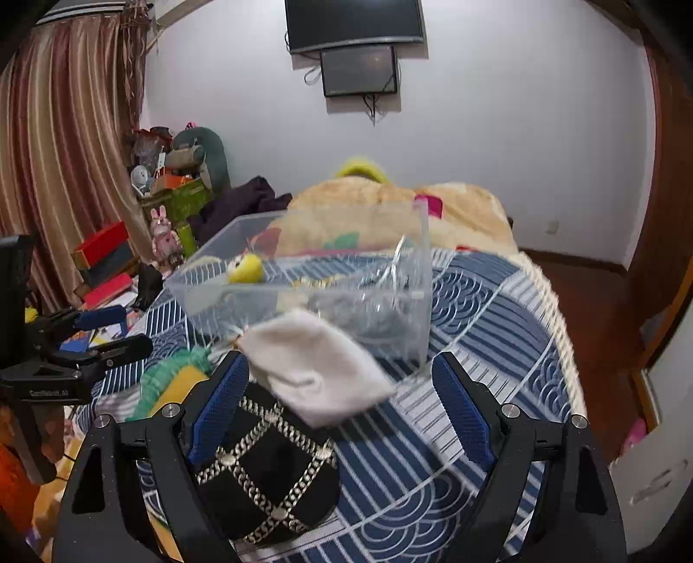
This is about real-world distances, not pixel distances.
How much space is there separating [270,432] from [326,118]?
5.209ft

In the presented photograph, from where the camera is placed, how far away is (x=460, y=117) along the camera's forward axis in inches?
44.36

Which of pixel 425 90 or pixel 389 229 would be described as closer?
pixel 389 229

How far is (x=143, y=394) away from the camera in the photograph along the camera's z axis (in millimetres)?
181

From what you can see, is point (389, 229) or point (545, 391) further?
point (389, 229)

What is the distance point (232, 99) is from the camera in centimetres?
132.3

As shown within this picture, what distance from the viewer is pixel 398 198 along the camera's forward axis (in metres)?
0.732

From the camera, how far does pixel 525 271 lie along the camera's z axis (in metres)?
0.260

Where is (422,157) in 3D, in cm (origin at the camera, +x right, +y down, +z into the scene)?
(47.3, -73.3, 133.4)

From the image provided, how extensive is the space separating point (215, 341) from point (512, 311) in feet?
0.987

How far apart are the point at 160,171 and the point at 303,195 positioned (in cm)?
126.8

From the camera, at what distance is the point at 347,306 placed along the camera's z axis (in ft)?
0.594

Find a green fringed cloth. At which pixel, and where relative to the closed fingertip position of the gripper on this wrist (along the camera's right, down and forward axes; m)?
(166, 376), offset (-0.147, 0.039, 0.056)

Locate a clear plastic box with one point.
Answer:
(303, 286)

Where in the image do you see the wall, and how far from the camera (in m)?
(462, 108), 1.092 m

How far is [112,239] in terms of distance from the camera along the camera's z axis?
2.770 ft

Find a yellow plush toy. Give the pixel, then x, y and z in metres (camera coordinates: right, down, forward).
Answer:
(246, 269), at (-0.110, -0.022, 0.309)

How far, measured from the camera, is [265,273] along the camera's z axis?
356mm

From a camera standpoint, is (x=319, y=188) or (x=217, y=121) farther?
(x=217, y=121)

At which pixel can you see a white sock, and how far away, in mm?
[318,368], 161 mm

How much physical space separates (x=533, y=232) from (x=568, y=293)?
0.455 meters

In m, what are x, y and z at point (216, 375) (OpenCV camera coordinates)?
(-0.045, 0.032, 0.088)
